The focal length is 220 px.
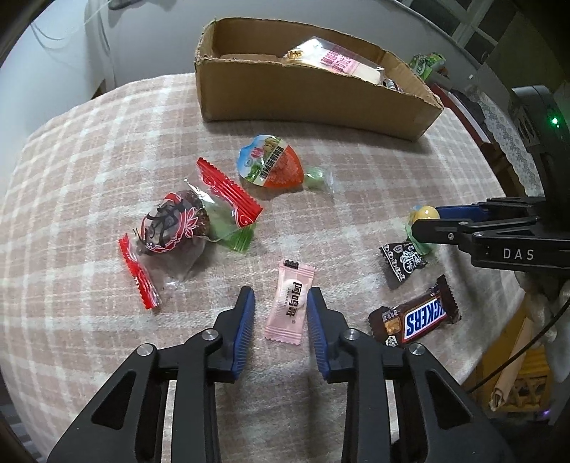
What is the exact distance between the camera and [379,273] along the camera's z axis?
14.6 cm

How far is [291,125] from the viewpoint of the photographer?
18.6 cm

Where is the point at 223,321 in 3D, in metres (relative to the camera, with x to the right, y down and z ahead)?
(-0.025, 0.036, 0.088)

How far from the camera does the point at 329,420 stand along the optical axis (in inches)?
4.01

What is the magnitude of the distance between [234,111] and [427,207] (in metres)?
0.188

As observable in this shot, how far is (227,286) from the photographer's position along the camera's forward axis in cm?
12.5

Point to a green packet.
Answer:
(232, 232)

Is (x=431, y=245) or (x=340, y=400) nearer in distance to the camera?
(x=340, y=400)

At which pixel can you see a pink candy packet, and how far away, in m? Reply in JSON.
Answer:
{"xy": [289, 303], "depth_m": 0.128}

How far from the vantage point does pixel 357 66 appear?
0.191 metres

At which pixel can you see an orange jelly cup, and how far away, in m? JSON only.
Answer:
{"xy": [273, 165], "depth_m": 0.143}

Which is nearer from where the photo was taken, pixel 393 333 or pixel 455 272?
pixel 393 333

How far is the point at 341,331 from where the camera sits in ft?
0.263

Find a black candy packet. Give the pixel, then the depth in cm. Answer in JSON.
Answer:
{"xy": [402, 262], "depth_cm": 14.0}

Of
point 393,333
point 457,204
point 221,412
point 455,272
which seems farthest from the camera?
point 457,204

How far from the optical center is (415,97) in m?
0.147

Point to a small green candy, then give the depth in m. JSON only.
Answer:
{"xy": [315, 177], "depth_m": 0.155}

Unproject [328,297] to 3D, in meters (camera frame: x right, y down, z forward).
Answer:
(0.030, 0.038, 0.133)

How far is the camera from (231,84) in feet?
0.440

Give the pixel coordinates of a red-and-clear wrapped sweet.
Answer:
(171,228)

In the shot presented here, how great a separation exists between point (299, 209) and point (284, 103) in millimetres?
95

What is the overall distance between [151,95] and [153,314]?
8.86 inches

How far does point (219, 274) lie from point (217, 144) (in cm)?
10.6
